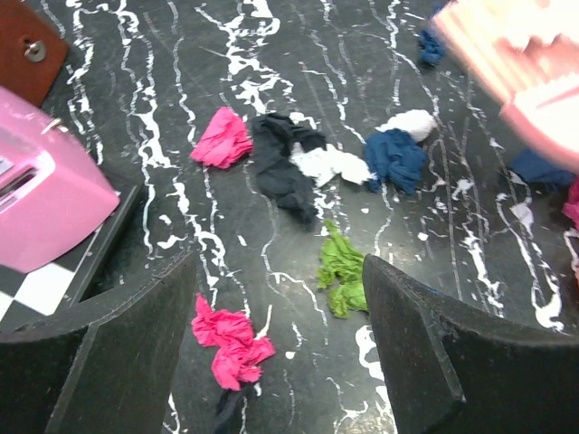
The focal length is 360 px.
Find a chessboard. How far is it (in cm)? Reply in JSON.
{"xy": [31, 296], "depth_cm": 26.9}
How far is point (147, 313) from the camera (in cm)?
9.7
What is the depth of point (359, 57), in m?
0.329
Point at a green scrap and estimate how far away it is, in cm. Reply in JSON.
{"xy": [342, 261], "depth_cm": 27.2}
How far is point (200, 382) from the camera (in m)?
0.261
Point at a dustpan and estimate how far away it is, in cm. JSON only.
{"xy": [534, 80], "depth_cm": 16.0}
